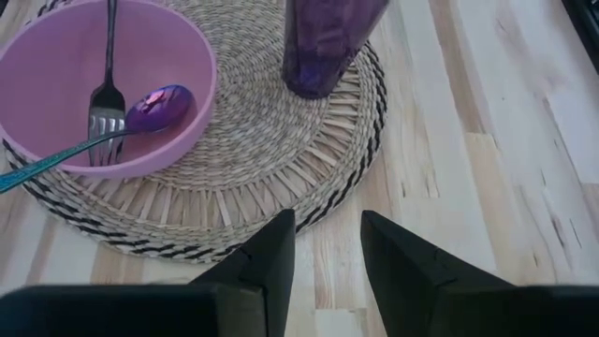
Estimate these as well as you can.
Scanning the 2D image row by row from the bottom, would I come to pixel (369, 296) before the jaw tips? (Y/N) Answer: Y.
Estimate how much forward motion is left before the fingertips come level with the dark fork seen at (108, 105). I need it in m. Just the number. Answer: 0.153
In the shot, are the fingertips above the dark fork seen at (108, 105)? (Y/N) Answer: N.
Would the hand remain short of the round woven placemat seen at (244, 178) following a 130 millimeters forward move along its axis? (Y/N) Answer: Y.
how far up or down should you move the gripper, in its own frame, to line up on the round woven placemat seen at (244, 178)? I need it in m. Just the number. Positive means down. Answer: 0.049
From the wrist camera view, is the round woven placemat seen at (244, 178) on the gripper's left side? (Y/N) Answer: Y.
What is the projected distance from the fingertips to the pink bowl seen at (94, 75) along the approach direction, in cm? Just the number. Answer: 17.5
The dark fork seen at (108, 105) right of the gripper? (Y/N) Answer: N.
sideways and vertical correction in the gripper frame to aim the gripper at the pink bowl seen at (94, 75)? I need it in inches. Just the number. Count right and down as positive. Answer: [-7.4, -1.7]
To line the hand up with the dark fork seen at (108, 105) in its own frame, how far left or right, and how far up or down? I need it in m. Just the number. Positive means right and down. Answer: [-0.169, -0.020]
